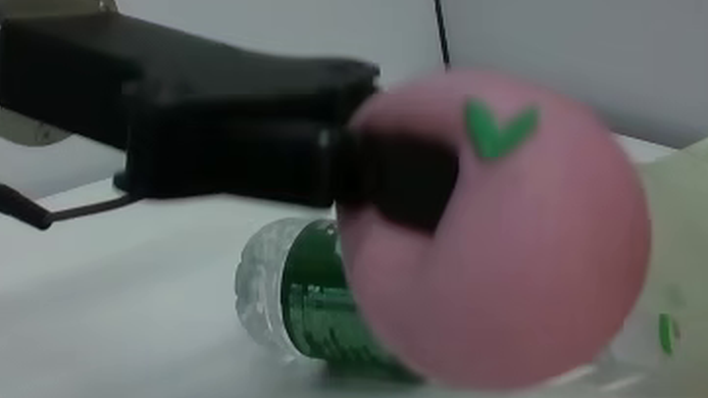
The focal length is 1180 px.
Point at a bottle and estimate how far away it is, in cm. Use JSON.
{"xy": [295, 300], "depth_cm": 48.0}
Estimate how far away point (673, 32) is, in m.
0.674
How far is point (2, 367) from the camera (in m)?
0.570
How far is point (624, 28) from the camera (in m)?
0.713
